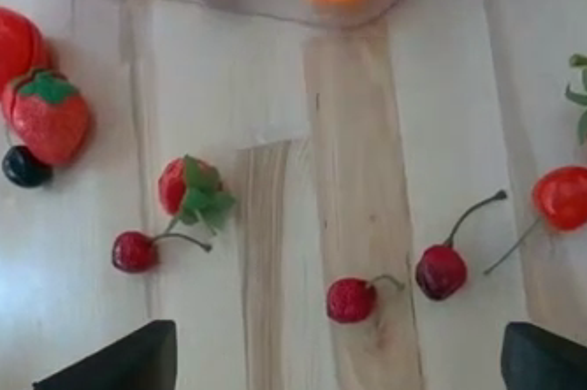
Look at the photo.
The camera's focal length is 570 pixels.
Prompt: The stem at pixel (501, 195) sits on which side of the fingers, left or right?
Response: right

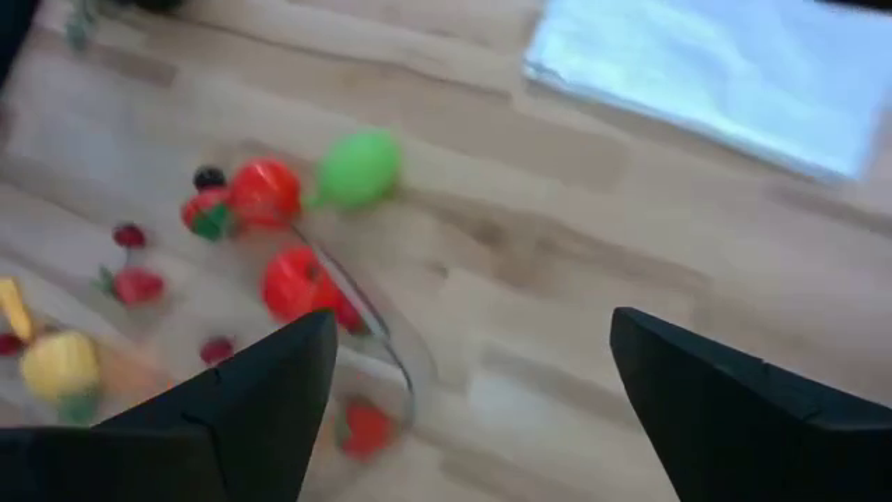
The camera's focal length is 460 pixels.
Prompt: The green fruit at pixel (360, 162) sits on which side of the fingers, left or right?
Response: left

